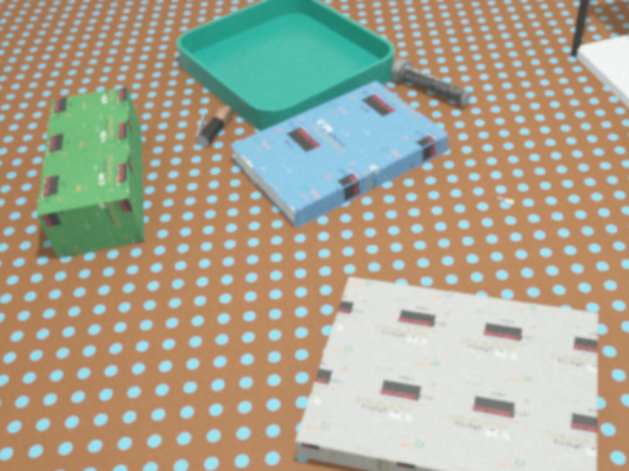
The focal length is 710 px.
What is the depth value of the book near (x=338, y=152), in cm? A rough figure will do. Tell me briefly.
82 cm.
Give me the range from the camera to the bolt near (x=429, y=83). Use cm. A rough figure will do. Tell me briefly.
91 cm.
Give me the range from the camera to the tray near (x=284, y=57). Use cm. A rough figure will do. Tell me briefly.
Looks like 102 cm.
